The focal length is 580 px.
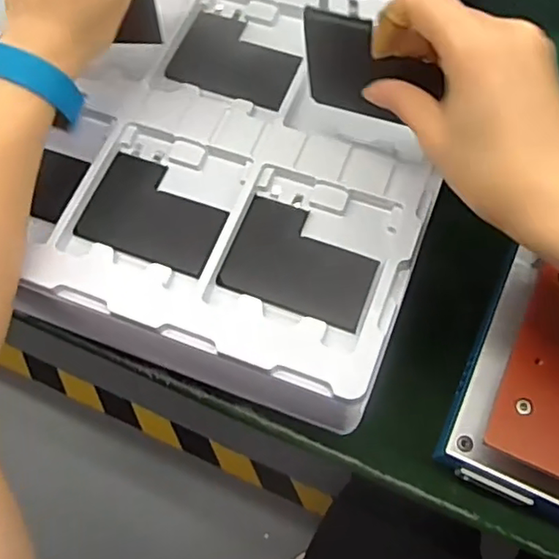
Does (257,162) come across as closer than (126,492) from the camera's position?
Yes

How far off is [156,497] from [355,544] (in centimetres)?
53.7

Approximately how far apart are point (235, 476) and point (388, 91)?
0.986 meters

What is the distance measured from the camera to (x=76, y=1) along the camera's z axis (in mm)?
314

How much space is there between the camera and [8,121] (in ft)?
1.043

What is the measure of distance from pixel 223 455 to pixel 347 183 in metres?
0.902

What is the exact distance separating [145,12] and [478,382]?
31.2 centimetres

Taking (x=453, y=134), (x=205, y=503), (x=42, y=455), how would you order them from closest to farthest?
(x=453, y=134) → (x=42, y=455) → (x=205, y=503)

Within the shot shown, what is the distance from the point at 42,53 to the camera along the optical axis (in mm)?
319

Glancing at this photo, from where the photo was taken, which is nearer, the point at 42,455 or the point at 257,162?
the point at 257,162

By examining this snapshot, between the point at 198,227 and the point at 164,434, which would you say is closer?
the point at 198,227

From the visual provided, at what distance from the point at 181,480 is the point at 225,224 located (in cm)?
85.1

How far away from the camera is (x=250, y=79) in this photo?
0.616m

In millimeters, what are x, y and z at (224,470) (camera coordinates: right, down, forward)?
(-106, 374, 1156)

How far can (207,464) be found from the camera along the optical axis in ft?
3.780

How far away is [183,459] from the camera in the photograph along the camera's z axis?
114.3 cm

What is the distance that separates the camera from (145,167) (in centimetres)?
38.7

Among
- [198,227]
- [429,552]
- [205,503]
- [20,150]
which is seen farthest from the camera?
[205,503]

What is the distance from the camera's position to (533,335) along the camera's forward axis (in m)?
0.342

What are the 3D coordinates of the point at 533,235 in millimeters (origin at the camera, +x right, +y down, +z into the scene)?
(111, -19, 251)

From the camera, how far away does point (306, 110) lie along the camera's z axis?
0.383 m

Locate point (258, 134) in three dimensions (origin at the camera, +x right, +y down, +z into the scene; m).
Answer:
(-0.013, -0.095, 0.380)

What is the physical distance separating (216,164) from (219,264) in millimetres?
71
